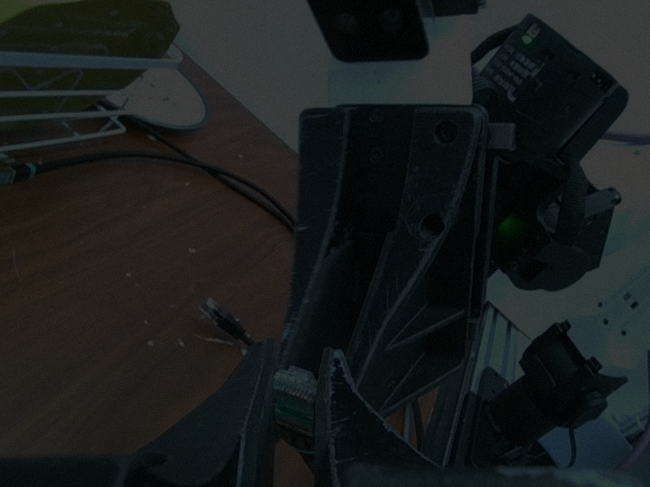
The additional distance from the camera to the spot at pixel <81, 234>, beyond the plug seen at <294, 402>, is 29.3 centimeters.
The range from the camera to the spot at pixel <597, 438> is 72.4 centimeters.
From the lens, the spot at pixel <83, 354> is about 33.8 centimeters away.
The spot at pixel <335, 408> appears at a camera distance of 9.5 centimeters.
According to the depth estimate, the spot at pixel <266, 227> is 60.3 centimeters from the camera.
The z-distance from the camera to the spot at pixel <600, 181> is 32.2 centimeters.
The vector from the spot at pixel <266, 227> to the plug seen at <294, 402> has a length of 48.4 centimeters.
